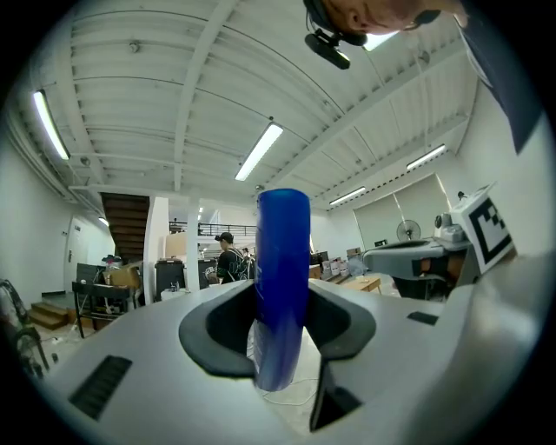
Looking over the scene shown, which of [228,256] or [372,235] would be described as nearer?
[228,256]

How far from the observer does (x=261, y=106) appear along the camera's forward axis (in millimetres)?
1315

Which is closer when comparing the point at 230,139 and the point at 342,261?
the point at 230,139

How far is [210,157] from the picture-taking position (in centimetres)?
196.4

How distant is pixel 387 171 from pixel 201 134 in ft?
15.118

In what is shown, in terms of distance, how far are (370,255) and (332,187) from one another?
391.1 centimetres

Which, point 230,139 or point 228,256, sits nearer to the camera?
point 228,256

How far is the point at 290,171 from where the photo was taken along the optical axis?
7.738ft

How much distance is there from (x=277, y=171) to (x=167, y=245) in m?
3.945

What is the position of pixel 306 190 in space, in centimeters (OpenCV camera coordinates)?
(83.7, -76.2, 365.6)

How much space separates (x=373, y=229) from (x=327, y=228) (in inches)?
73.74

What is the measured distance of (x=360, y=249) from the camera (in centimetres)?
448.7

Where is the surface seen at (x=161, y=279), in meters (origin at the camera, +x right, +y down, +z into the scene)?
(-2.196, 1.182, 1.847)

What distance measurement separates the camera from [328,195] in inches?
149.53

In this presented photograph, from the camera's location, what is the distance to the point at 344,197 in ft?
11.896

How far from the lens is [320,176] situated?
3045mm

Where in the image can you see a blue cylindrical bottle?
[282,261]

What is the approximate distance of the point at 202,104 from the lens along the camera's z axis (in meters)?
1.121
